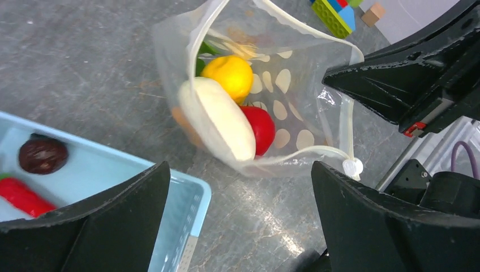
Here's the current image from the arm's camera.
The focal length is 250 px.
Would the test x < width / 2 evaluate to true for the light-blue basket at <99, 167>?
yes
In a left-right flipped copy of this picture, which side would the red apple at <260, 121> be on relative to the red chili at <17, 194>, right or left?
left
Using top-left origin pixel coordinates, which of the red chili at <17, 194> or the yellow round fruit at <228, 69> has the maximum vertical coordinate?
the red chili
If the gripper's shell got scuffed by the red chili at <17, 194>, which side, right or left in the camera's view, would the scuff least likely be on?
right
